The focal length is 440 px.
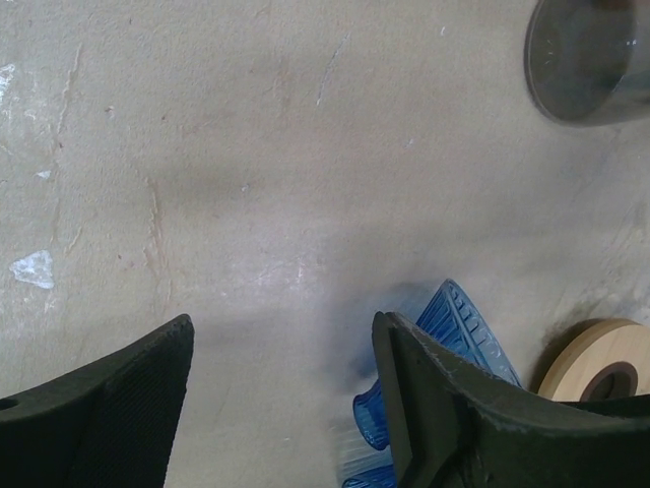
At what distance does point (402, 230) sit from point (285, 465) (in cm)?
16.0

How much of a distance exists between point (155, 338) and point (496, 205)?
8.79 inches

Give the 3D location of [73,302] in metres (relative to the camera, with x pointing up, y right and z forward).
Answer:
(-0.027, -0.115, 0.194)

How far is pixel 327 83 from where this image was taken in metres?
0.210

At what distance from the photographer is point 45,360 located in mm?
197

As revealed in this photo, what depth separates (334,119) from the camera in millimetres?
216

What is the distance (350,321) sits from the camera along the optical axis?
0.254 meters

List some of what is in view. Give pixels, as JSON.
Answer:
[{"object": "held dripper", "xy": [472, 328]}]

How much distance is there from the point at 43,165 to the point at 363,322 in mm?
179

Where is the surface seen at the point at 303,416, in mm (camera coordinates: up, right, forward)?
(-103, -13, 261)

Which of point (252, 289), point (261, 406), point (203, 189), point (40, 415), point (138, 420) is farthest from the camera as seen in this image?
point (261, 406)

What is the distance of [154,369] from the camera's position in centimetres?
10.4

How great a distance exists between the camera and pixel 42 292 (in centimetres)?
18.8

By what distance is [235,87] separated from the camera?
0.195 metres

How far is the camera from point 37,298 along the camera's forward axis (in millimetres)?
188

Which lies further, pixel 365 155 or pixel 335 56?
pixel 365 155

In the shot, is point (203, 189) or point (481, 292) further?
point (481, 292)

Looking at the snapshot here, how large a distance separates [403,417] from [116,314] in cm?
15.1
